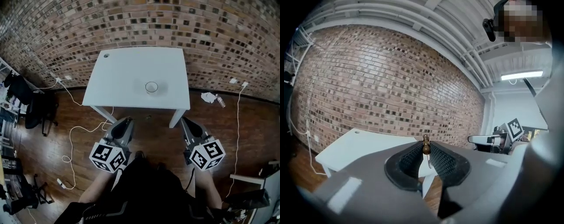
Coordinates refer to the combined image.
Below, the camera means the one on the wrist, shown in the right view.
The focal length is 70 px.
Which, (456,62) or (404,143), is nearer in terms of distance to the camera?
(404,143)

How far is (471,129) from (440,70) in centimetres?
190.9

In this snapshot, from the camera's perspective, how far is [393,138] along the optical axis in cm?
71.3

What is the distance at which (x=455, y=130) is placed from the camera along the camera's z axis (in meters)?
1.344

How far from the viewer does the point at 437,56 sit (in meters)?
1.055

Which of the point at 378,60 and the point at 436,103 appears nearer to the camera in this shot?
the point at 378,60

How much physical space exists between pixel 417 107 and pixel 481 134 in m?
3.085

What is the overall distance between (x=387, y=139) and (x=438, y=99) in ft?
3.056

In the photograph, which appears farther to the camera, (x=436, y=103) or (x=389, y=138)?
(x=436, y=103)

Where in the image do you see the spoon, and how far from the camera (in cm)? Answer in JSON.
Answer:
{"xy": [426, 148], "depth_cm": 9.8}

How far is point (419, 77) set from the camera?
0.911 metres

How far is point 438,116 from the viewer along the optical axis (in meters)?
1.095

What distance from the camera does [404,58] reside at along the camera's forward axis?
2.566 ft

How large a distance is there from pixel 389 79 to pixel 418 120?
65.5 cm

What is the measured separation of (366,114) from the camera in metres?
0.615

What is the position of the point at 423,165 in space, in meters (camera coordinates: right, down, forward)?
(-0.007, 0.402, 0.389)

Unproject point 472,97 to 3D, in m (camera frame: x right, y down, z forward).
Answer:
(1.469, -0.384, 1.722)

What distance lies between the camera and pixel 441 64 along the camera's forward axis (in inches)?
43.38
